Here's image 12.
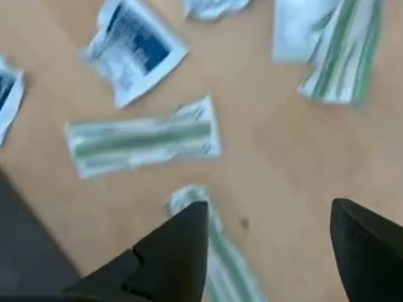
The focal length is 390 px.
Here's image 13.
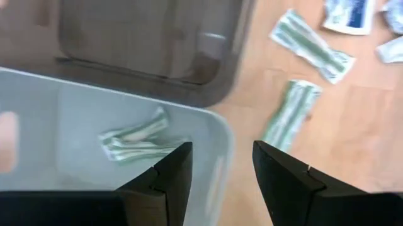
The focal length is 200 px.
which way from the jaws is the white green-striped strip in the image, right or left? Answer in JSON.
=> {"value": "right"}
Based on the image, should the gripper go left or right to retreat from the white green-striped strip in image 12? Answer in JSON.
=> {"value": "right"}
